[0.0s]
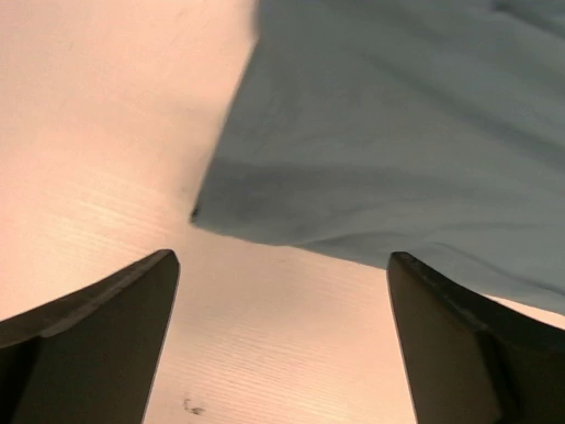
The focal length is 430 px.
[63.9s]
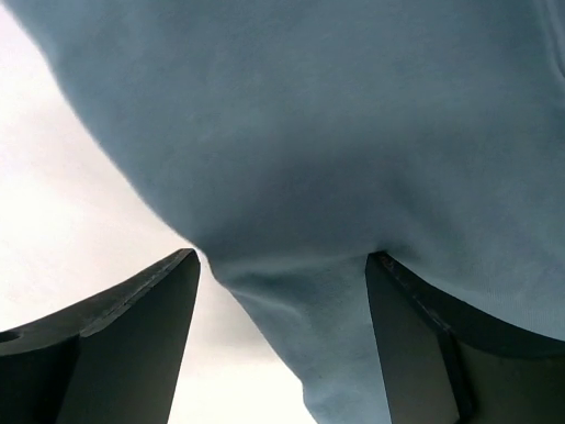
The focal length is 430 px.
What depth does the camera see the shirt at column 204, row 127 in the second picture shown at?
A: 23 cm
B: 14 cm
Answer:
B
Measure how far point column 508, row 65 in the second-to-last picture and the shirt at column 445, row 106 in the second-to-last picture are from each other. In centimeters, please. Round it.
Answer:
5 cm.
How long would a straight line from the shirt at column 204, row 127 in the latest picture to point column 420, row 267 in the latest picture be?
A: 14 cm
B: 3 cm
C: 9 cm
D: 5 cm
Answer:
C
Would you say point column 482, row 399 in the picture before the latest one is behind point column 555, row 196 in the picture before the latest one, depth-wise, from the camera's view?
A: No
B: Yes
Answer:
A
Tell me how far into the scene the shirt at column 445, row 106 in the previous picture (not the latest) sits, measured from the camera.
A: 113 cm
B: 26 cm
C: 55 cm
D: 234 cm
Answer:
B
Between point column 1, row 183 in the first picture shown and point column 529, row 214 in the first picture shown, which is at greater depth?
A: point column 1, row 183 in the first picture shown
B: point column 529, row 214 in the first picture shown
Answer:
B
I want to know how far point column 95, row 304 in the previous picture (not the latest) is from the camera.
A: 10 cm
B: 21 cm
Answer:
A
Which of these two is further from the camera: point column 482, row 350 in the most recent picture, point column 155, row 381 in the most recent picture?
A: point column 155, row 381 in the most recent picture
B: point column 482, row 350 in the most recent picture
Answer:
A
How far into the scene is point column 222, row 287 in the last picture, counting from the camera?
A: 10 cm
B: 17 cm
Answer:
B
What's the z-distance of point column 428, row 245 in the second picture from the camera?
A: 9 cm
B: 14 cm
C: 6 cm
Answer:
B
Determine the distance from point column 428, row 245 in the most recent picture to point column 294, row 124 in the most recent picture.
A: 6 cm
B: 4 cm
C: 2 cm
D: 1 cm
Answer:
A
